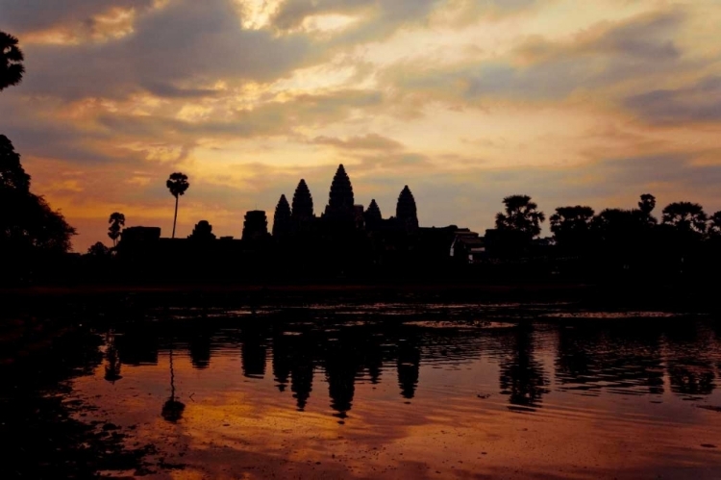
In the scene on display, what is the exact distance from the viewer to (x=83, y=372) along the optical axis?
84.0 ft

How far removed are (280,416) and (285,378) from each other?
21.4 ft

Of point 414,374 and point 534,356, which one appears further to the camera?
point 534,356

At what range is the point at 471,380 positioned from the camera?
79.4 ft

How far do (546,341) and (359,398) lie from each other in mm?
19298

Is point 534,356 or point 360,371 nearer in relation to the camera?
point 360,371

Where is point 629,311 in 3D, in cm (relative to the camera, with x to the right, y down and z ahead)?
(2370, 627, 6284)

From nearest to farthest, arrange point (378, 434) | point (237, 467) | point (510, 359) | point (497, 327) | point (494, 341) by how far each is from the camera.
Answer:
1. point (237, 467)
2. point (378, 434)
3. point (510, 359)
4. point (494, 341)
5. point (497, 327)

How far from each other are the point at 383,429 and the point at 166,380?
34.1ft

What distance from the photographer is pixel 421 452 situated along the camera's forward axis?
14438mm

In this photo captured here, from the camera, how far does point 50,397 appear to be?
65.7 feet

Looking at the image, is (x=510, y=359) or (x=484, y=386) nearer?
(x=484, y=386)

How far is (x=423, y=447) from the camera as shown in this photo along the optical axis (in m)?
14.8

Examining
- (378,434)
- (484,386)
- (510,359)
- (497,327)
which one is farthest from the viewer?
(497,327)

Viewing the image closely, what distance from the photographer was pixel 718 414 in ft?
60.2

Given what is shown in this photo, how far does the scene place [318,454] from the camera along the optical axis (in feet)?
46.5

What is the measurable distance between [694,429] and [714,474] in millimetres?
3953

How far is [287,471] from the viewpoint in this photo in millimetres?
12922

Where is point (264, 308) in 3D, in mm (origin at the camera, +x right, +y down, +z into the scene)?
(-8587, 6128, 63969)

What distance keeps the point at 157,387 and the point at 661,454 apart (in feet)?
49.6

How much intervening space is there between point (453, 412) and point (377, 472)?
244 inches

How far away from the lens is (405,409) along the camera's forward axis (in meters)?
19.2

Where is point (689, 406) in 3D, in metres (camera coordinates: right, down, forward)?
(8.97, 4.53, 19.42)
